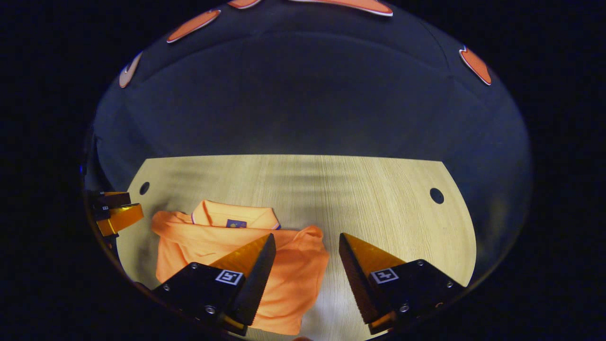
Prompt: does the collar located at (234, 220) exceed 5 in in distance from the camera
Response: Yes

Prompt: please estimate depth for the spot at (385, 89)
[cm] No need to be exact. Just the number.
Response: 19

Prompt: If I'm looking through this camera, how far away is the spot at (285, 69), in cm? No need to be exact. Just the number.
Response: 18

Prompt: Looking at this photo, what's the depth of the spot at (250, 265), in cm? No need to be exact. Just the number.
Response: 9

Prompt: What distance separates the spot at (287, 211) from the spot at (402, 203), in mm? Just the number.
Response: 237

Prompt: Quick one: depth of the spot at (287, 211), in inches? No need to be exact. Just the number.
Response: 10

